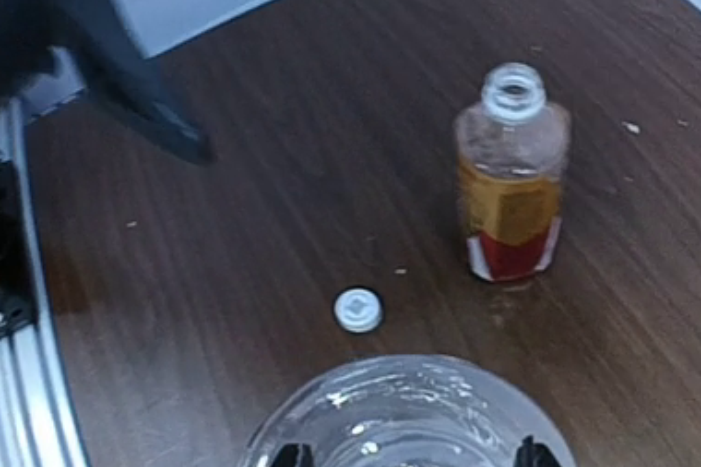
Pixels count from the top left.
Using the usual image convention with the origin at the top-left corner, which has a greater row index: the small cap at pixel (x=358, y=305) or the bottle at pixel (x=513, y=133)?
A: the small cap B: the bottle
-> A
If the bottle at pixel (x=513, y=133) were moved slightly rightward in the frame, would it get farther from the small cap at pixel (x=358, y=305) in the image?
A: yes B: no
-> A
After rotating the photo 90 degrees clockwise, is the bottle at pixel (x=513, y=133) lower or higher than the small cap at pixel (x=358, y=305)?
A: higher B: lower
-> B
